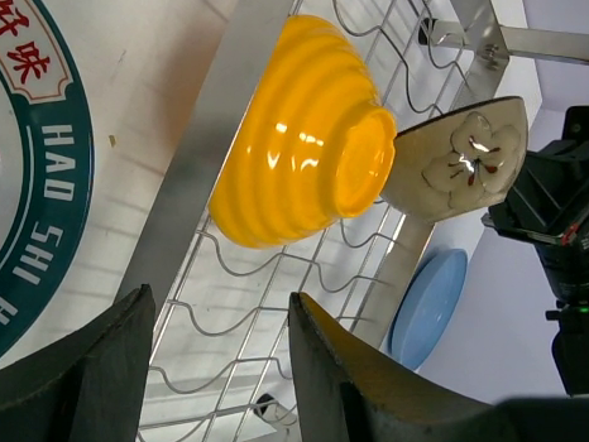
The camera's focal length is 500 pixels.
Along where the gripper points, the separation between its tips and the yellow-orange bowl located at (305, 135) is 0.101 m.
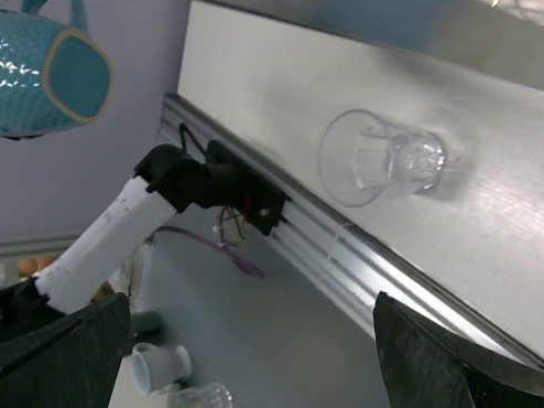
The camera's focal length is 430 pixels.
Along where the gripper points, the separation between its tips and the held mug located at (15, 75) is 0.154 m.
